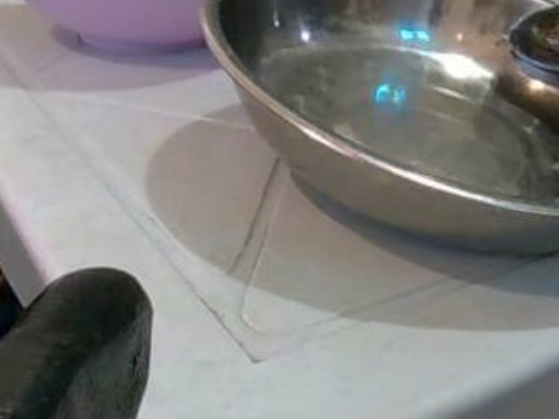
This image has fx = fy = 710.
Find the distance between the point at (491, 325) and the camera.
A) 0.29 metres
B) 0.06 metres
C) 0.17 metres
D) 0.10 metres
C)

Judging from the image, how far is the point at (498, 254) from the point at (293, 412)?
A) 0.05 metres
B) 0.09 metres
B)

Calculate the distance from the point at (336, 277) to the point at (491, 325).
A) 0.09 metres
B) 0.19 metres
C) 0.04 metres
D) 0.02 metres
C)

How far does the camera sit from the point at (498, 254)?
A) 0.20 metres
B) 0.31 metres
A)

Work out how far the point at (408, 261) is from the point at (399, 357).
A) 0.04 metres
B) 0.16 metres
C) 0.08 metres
A)

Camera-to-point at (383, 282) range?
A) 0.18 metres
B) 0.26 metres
A)

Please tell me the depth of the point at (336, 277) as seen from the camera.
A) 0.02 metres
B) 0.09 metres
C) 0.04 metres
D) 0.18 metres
D)

